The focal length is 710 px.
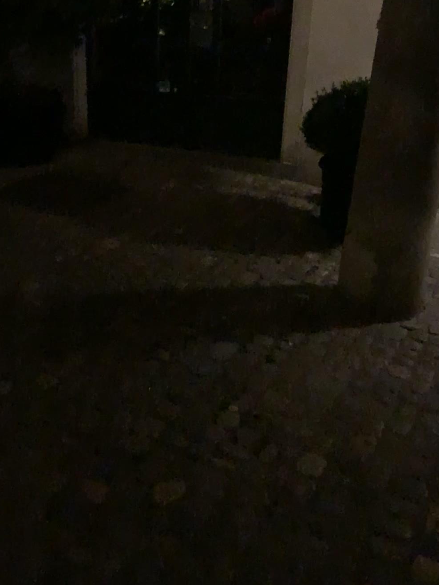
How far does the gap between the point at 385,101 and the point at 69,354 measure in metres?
1.75

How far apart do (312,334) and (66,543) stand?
5.44 ft

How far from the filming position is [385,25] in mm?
3053

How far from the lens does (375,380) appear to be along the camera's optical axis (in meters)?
2.93

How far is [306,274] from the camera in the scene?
3885mm

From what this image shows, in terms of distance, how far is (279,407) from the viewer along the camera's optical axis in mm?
2684

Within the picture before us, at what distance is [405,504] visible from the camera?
2.24 meters

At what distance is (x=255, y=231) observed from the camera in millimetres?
4433

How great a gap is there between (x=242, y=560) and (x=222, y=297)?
67.6 inches

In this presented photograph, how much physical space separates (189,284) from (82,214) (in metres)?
1.18

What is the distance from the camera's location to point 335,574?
196 centimetres

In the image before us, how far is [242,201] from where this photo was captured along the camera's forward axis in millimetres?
4963

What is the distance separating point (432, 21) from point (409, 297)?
4.20 ft

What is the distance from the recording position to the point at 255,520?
212 cm

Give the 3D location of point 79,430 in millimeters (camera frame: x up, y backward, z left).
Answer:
(-470, -2431, 477)

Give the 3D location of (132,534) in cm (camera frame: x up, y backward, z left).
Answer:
(-67, -201, 24)

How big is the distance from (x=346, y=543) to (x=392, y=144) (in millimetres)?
1799

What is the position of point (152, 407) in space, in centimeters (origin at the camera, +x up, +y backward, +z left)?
(-42, -261, 24)
